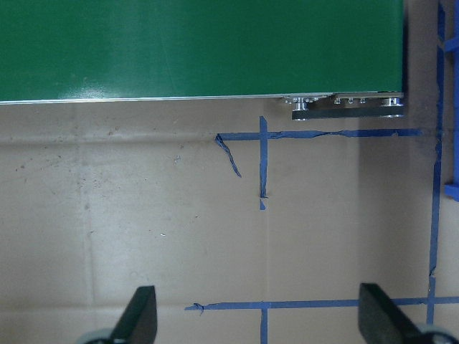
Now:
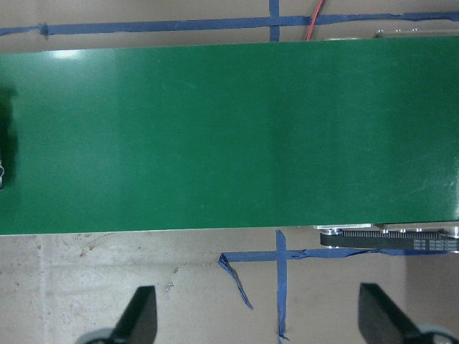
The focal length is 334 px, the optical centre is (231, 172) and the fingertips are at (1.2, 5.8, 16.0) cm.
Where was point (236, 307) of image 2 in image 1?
[228, 175]
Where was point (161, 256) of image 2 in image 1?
[171, 136]
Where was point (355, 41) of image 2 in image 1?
out of view
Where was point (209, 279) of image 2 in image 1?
[208, 154]
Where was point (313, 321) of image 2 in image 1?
[287, 187]
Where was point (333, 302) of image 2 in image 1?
[303, 173]
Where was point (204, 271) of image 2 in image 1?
[204, 147]
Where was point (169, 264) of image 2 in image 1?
[177, 141]
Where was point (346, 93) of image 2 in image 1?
out of view
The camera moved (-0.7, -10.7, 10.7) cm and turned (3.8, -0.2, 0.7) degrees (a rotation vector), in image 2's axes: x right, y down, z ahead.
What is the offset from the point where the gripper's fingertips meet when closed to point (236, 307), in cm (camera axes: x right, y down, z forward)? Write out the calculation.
Same point in image 1: (228, 175)
Lens distortion: small
With the camera's turn undone = (228, 175) rotated by (-3.8, 0.2, -0.7) degrees = (229, 197)
Shift in y = 197 − 307 = -110 px
Pixels from centre = 197 − 172 = 25 px
Depth = (focal length × move down − pixels from centre × move ahead) ÷ shift = (334 × (-10.7) − 25 × 10.7) ÷ (-110) = (-3573.8 − 267.5) ÷ (-110) = -3841.3 ÷ (-110) = 34.9 cm
Right of the camera = (x − centre x) × depth ÷ focal length = (236 − 231) × 34.9 ÷ 334 = 0.5 cm
Down from the camera = (y − centre y) × depth ÷ focal length = (307 − 172) × 34.9 ÷ 334 = 14.1 cm
Offset = (right, down, depth) − fingertips = (0.5, 14.1, 34.9) − (1.2, 5.8, 16.0) = (-0.7, 8.3, 18.9) cm
Is that point where the fingertips would close? no
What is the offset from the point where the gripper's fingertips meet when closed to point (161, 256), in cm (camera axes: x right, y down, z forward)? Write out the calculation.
Same point in image 1: (171, 136)
Lens distortion: small
With the camera's turn undone = (171, 136) rotated by (-3.8, 0.2, -0.7) degrees = (172, 159)
Shift in y = 159 − 256 = -97 px
Pixels from centre = 159 − 172 = -13 px
Depth = (focal length × move down − pixels from centre × move ahead) ÷ shift = (334 × (-10.7) − (-13) × 10.7) ÷ (-97) = (-3573.8 − (-139.1)) ÷ (-97) = -3434.7 ÷ (-97) = 35.4 cm
Right of the camera = (x − centre x) × depth ÷ focal length = (161 − 231) × 35.4 ÷ 334 = -7.4 cm
Down from the camera = (y − centre y) × depth ÷ focal length = (256 − 172) × 35.4 ÷ 334 = 8.9 cm
Offset = (right, down, depth) − fingertips = (-7.4, 8.9, 35.4) − (1.2, 5.8, 16.0) = (-8.6, 3.1, 19.4) cm
Is that point where the fingertips would close? no
